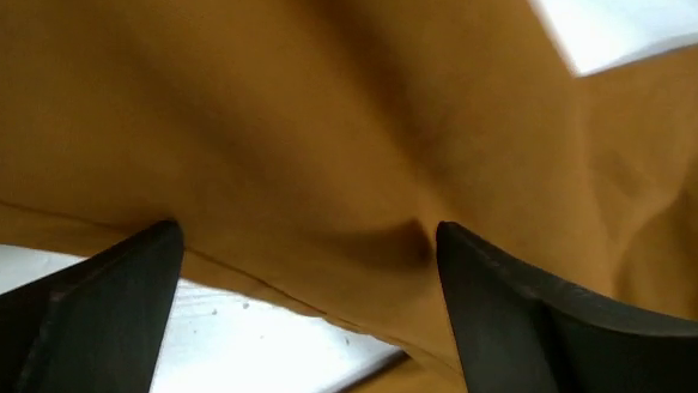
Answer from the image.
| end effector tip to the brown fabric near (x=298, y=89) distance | 4.5cm |
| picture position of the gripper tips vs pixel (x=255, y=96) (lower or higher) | lower |
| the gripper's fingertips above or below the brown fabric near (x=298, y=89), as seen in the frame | below |
